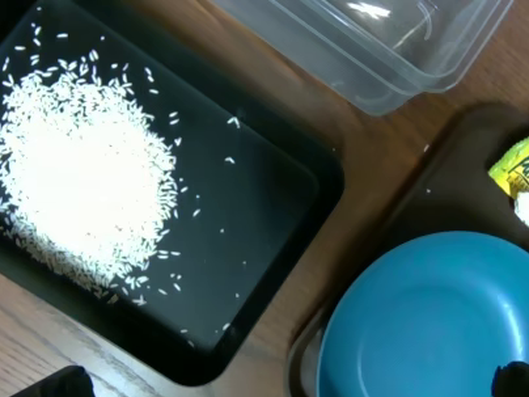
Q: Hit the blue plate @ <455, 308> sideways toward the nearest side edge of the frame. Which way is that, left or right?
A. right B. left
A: A.
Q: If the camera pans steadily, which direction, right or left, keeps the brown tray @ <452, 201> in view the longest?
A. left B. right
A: B.
